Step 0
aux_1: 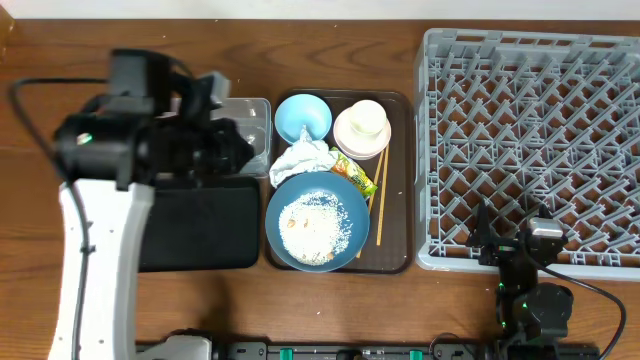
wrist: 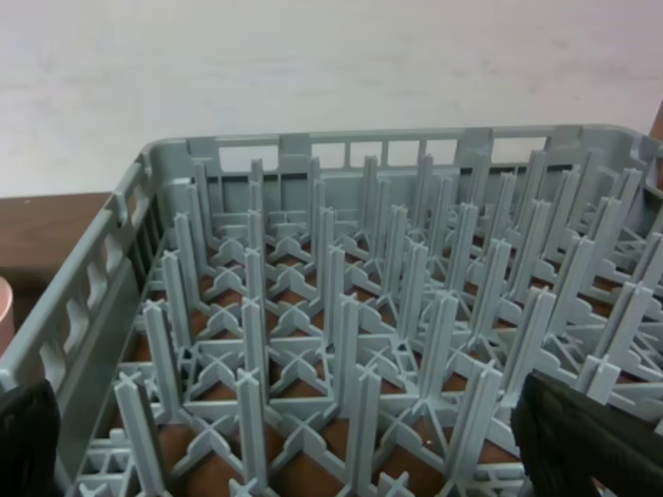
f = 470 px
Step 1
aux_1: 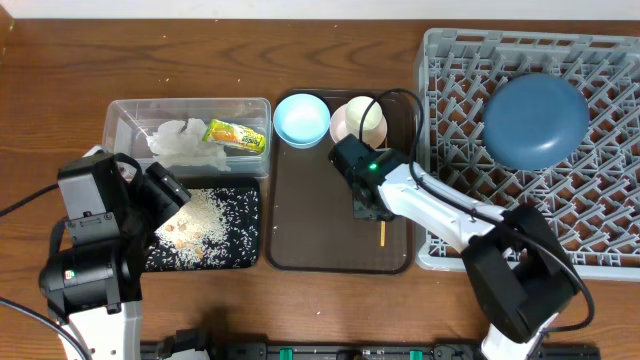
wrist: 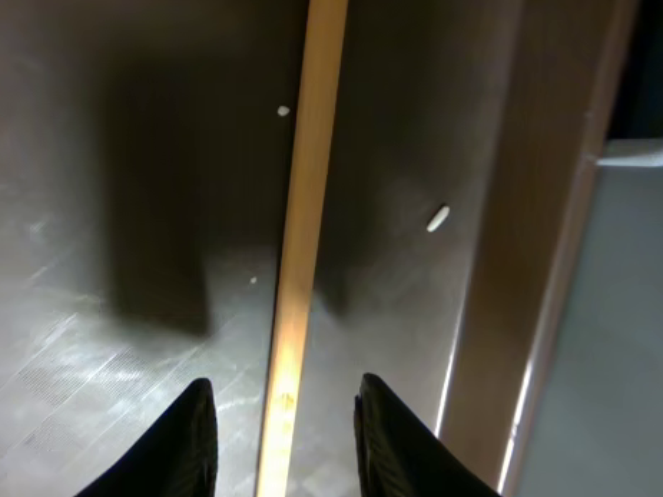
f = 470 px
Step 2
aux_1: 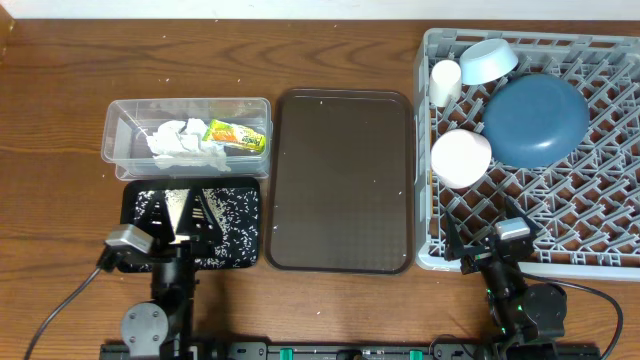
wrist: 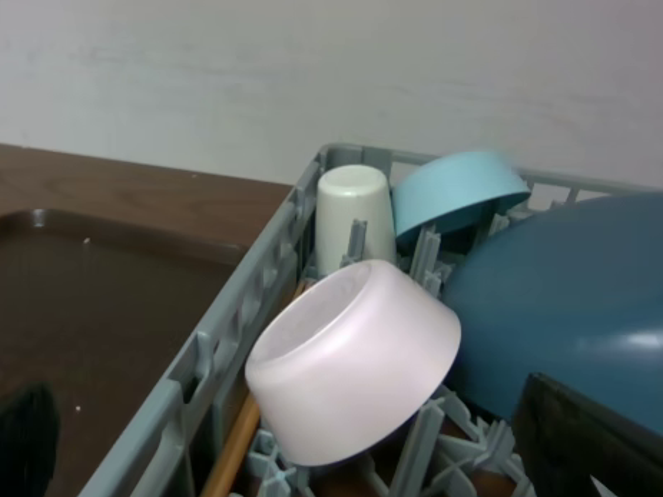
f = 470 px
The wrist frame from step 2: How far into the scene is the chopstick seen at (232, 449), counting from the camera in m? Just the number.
0.238
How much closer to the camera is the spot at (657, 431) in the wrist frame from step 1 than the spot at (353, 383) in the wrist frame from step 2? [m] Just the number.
0.103
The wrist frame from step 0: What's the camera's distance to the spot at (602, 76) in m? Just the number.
0.614
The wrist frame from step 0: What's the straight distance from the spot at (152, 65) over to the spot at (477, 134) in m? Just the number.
0.371
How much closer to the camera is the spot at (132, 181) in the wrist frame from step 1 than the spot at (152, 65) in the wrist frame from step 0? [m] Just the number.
0.426
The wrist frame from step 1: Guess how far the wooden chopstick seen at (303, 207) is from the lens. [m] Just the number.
0.104
